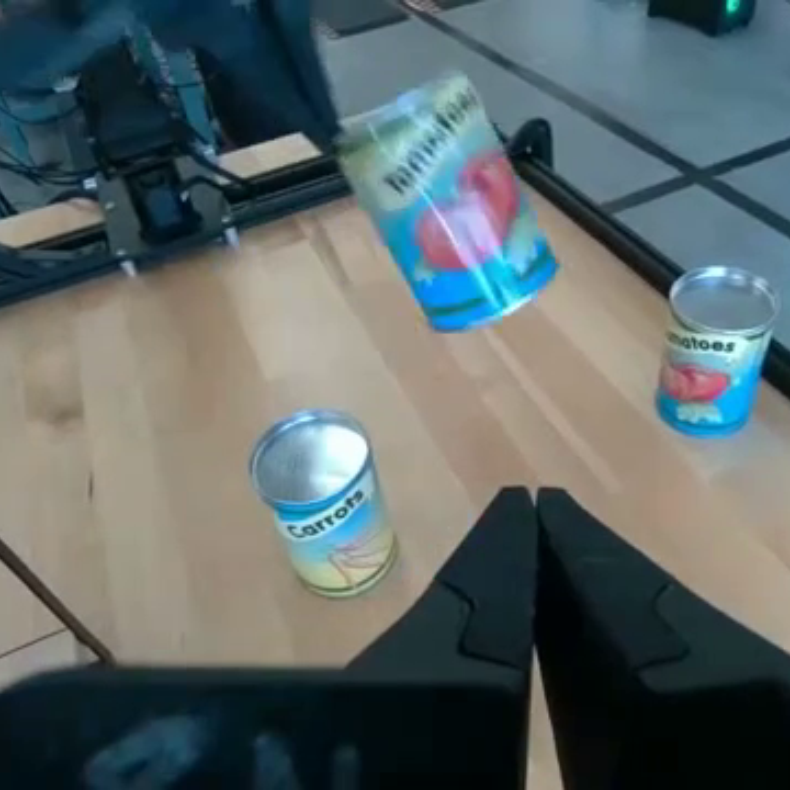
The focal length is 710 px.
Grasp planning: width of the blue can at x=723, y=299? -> Approximately 0.061 metres.
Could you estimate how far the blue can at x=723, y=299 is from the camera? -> Roughly 0.459 metres.
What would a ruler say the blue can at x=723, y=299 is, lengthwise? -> 0.114 metres or so.
